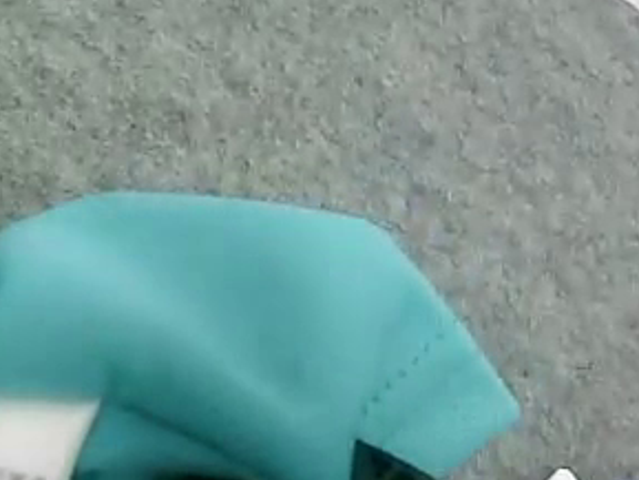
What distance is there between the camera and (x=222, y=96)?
28.1 centimetres

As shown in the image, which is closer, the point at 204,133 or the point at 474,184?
the point at 204,133

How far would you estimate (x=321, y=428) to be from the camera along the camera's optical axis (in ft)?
0.41

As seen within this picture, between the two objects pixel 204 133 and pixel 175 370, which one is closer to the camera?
pixel 175 370

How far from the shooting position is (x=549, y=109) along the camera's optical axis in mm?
371

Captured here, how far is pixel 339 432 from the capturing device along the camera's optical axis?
12.7cm

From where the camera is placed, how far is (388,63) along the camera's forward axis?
32.6 centimetres

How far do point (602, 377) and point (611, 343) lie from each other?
1.5 centimetres

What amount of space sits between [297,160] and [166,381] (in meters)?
0.17

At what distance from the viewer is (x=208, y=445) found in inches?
4.82

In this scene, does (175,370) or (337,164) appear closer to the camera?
(175,370)

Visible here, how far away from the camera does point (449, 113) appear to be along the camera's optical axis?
33.7 centimetres

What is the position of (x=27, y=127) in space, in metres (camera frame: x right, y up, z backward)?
(-0.069, 0.027, -0.243)

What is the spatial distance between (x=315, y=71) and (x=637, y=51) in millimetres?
185

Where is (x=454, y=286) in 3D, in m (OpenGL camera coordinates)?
(0.042, -0.015, -0.310)

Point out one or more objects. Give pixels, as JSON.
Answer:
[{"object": "white label", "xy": [1, 470]}]

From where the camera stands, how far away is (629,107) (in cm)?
40.6

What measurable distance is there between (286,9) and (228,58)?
1.25 inches
